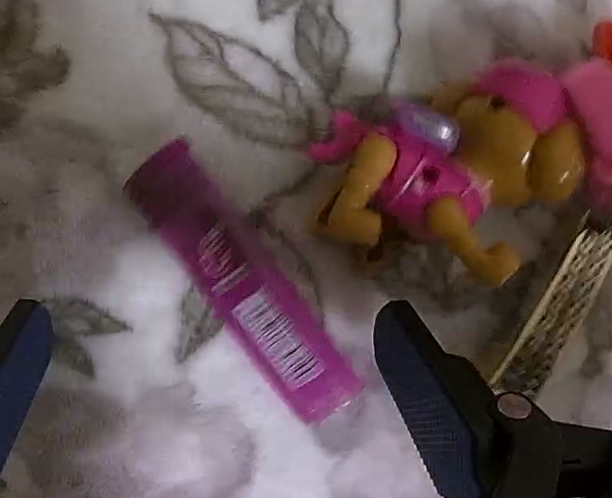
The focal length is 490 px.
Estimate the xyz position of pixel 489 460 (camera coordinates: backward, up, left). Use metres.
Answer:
(-0.074, -0.036, -0.032)

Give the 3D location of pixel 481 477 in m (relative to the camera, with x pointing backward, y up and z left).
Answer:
(-0.071, -0.038, -0.030)

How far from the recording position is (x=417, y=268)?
0.124 m

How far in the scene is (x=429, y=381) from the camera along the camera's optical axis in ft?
0.303

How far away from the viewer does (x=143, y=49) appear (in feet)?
0.369

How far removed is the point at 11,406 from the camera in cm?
8.2

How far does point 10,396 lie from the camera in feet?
0.269

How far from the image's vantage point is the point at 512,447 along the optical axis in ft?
0.240

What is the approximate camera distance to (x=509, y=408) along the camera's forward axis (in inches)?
3.20

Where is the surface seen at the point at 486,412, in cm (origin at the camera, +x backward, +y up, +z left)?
(-8.1, -3.0, -3.3)

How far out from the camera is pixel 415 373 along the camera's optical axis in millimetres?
99

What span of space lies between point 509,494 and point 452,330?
0.064 meters

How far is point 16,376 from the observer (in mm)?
85
